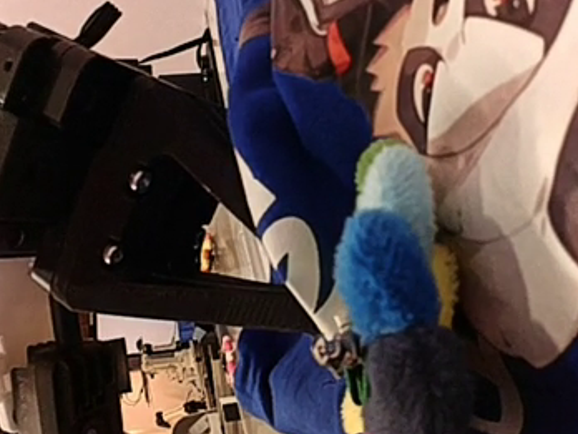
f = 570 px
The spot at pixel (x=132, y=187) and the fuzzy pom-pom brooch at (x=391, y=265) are 9.7 cm apart.
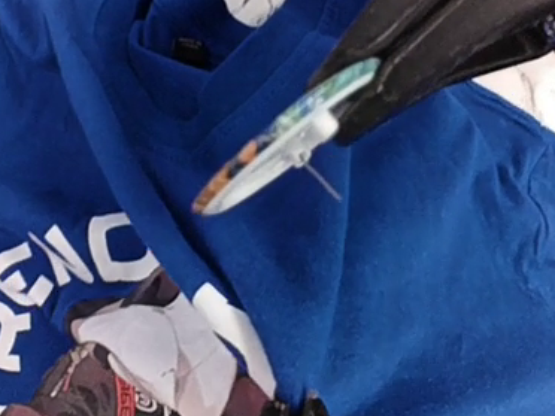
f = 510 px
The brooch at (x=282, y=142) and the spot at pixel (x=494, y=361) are 15.4 cm apart.
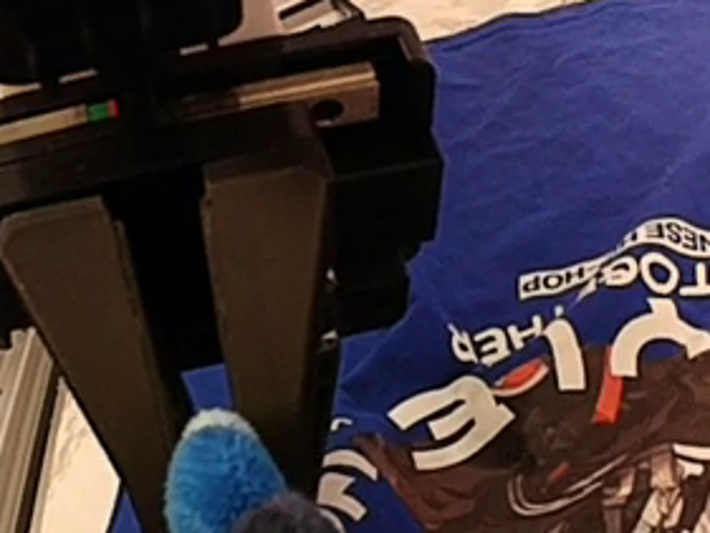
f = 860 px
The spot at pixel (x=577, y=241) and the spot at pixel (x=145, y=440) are 20.6 cm apart.
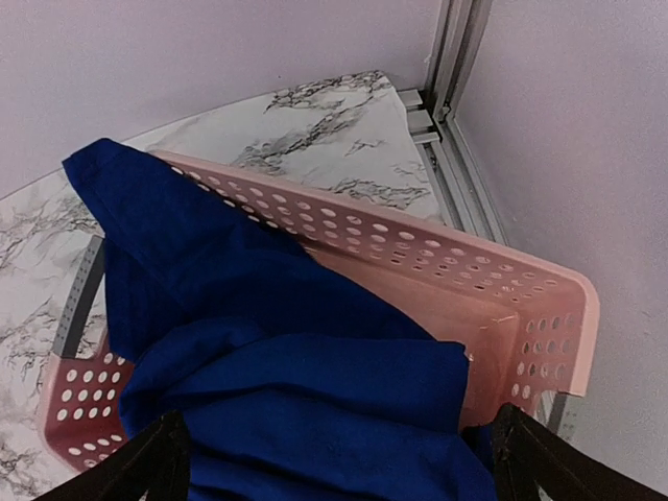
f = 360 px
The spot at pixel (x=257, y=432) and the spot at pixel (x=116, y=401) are 13.8 cm apart.
